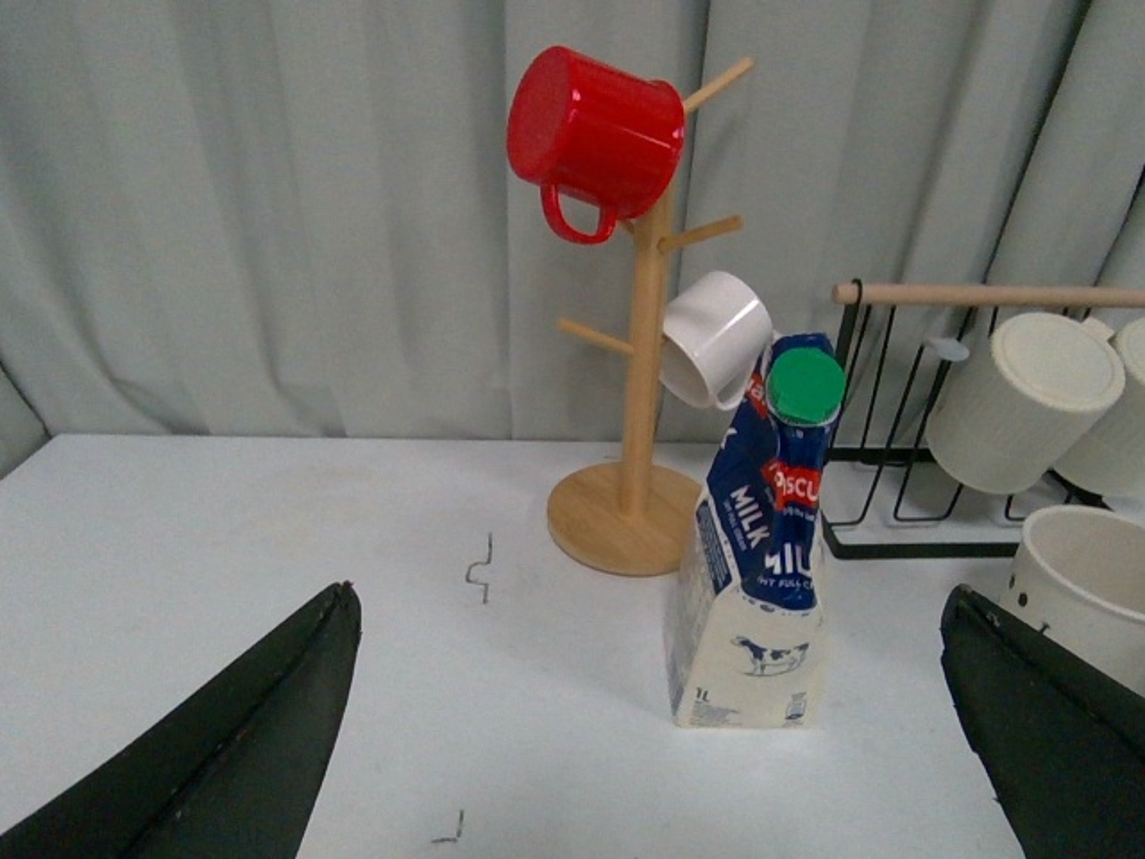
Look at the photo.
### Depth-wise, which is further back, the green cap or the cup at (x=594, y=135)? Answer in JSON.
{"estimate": "cup"}

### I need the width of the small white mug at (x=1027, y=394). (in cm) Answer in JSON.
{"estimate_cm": 7.6}

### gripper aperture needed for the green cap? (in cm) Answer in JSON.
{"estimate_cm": 3.0}

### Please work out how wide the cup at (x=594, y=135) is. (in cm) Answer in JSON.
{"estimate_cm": 8.9}

